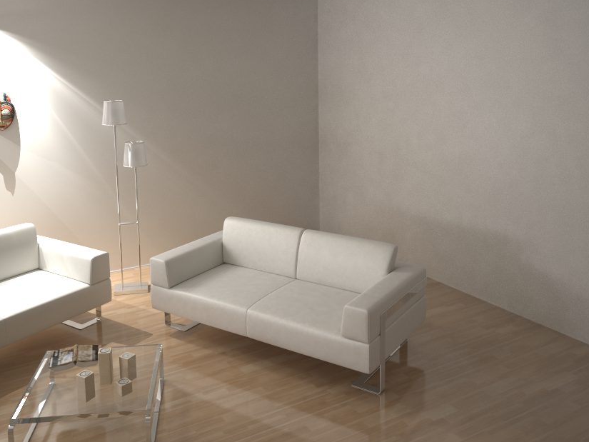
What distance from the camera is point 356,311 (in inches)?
147

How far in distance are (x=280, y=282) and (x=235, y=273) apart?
1.27ft

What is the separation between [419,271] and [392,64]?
2.27 meters

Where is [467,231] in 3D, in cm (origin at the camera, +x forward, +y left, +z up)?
(533, -144, -8)

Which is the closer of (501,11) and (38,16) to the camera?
(501,11)

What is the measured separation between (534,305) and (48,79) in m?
4.37

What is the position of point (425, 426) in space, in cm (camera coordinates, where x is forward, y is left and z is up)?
(365, -71, -111)

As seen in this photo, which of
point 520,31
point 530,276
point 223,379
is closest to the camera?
point 223,379

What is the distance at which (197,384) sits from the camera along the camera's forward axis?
4071 mm

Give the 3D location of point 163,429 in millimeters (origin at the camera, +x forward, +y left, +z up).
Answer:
(3621, 726, -1133)

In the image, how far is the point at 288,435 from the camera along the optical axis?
3568 mm

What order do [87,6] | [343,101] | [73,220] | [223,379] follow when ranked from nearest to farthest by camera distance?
1. [223,379]
2. [87,6]
3. [73,220]
4. [343,101]

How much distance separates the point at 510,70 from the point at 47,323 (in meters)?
3.80

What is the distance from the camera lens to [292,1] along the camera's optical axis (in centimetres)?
638

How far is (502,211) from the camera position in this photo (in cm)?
498

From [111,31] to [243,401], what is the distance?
3458mm

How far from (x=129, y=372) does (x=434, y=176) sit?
3144 millimetres

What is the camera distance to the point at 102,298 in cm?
476

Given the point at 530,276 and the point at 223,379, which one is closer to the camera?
the point at 223,379

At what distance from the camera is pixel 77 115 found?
5479 mm

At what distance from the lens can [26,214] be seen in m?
5.45

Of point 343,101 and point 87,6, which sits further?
point 343,101

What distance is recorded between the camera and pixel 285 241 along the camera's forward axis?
15.5ft
